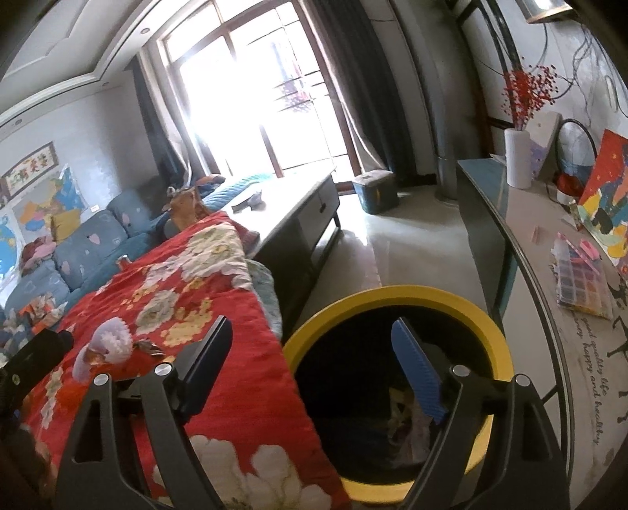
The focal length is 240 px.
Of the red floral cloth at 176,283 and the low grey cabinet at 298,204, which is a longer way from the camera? The low grey cabinet
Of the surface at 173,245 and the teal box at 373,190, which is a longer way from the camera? The teal box at 373,190
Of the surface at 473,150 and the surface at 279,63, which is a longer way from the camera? The surface at 279,63
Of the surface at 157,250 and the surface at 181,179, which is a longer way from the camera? The surface at 181,179
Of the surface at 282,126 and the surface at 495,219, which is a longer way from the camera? The surface at 282,126
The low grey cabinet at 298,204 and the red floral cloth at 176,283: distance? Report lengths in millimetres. Roughly 772 mm
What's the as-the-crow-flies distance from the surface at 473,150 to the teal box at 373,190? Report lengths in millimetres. Roughly 790 mm
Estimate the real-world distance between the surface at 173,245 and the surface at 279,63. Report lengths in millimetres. Roughly 2162 mm
